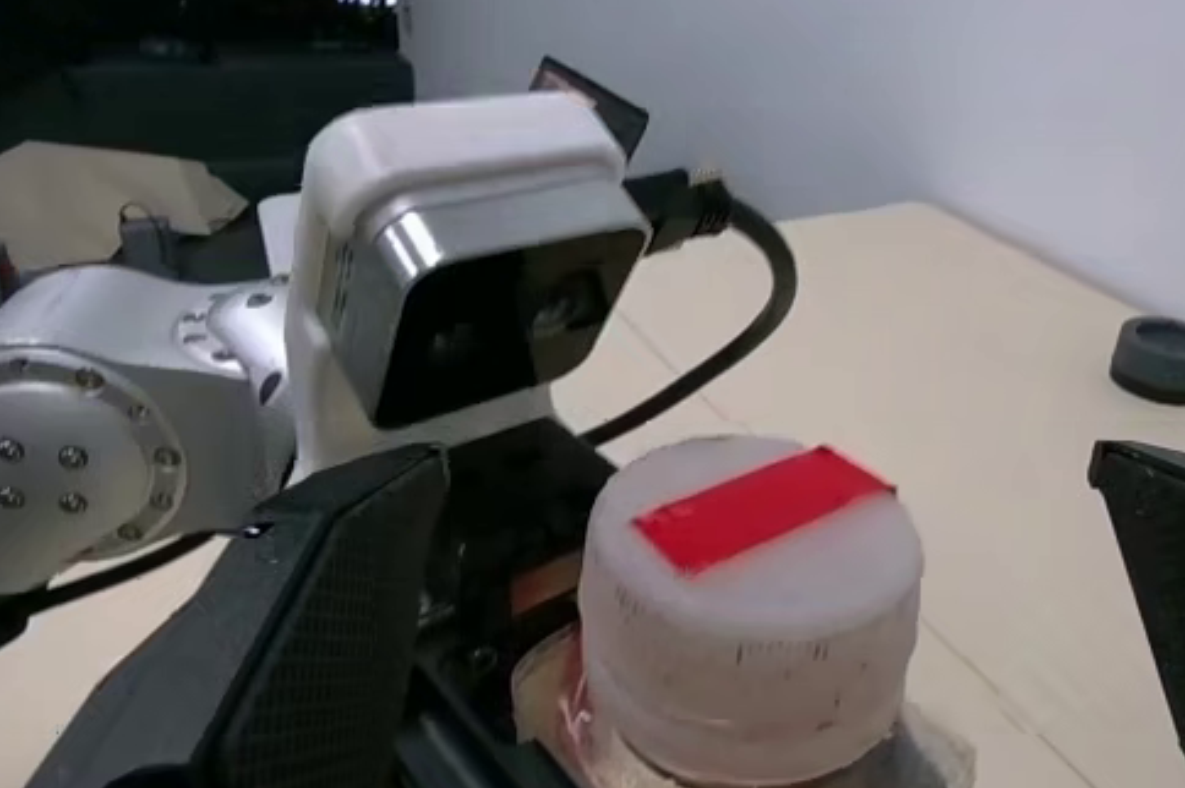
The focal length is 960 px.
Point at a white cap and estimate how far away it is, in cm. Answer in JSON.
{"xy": [747, 674], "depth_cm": 10.1}
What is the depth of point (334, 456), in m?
0.169
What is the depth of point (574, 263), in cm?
14.5
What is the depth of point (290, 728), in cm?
6.4
